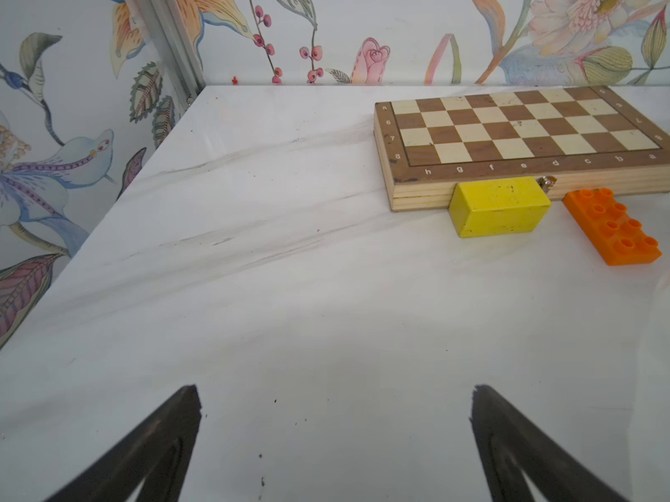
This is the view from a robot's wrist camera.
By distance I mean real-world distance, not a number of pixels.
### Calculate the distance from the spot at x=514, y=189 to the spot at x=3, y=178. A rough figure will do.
42 cm

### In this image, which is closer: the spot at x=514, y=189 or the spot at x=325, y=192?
the spot at x=514, y=189

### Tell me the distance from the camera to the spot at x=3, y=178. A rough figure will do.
24 cm

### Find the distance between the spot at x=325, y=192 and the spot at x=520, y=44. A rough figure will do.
34 cm

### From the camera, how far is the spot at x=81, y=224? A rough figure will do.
31 cm

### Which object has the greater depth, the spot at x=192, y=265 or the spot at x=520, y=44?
the spot at x=520, y=44

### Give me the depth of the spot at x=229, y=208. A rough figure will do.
26 cm

